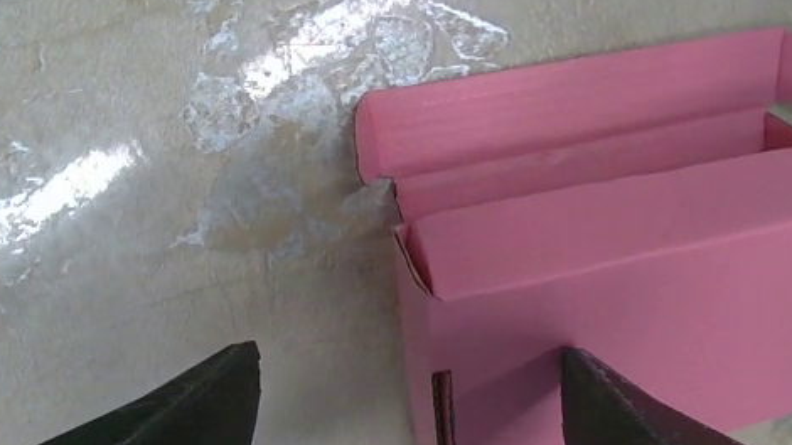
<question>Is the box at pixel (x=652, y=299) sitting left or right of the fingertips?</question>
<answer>Right, I think.</answer>
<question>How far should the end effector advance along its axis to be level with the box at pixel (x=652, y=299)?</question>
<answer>I'd say 10 millimetres.</answer>
